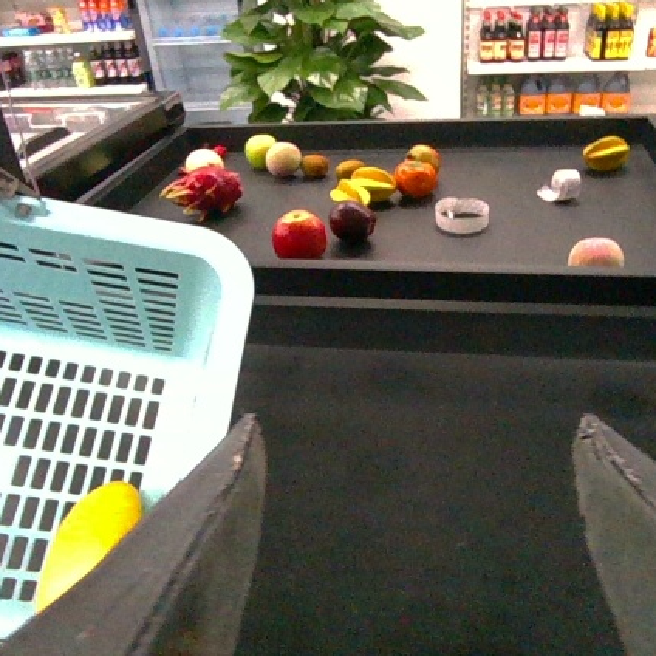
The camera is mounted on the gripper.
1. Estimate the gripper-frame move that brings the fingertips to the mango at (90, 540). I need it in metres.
left 0.178, then down 0.263, then forward 0.182
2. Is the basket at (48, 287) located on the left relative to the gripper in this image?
yes
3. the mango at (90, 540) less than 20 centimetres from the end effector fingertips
no
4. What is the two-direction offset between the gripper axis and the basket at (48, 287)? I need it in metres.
left 0.213, then down 0.131
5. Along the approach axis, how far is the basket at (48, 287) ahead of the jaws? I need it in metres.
0.278
